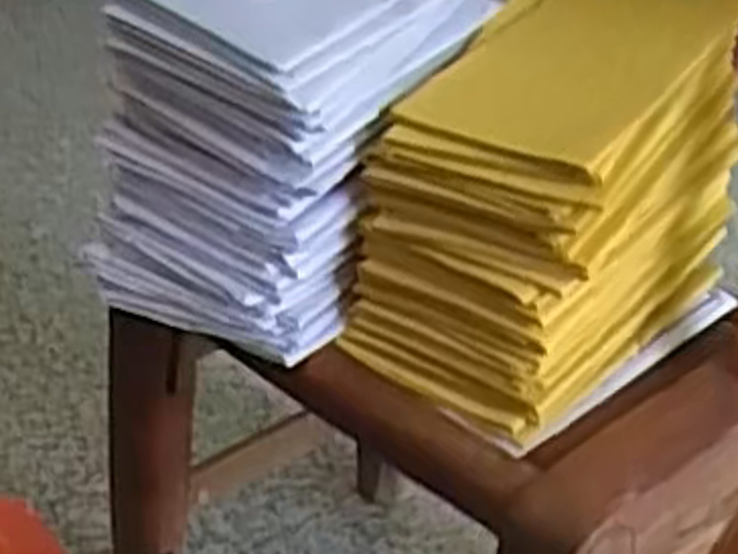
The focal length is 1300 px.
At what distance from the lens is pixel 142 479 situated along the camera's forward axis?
2.914 feet

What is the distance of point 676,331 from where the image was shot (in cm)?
75.8

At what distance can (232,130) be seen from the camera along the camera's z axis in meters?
0.687

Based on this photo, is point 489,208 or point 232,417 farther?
point 232,417

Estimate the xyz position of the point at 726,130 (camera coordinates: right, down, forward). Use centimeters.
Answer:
(20.8, -8.5, 77.3)

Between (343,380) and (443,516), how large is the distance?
397 millimetres

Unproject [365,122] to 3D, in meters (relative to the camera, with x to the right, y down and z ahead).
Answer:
(-0.002, -0.085, 0.720)

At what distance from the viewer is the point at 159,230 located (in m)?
0.751

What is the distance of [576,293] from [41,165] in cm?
103.5

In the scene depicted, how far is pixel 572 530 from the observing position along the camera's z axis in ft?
2.018

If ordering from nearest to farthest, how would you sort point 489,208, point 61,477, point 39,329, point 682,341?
point 489,208, point 682,341, point 61,477, point 39,329

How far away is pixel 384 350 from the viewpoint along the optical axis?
73.1cm

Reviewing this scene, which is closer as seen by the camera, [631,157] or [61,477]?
[631,157]

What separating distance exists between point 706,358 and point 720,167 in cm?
12.2

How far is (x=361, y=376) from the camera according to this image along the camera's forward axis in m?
0.725

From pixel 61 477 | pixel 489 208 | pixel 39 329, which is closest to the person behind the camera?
pixel 489 208

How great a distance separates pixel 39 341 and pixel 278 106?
2.263ft

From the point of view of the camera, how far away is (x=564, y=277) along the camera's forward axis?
2.200 ft

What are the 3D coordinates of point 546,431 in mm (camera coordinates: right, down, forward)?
(92, 80, 685)

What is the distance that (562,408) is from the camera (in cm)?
69.0

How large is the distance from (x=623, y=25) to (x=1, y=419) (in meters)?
0.685

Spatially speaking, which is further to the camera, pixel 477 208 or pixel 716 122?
pixel 716 122

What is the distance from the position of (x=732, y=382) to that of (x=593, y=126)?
0.155 m
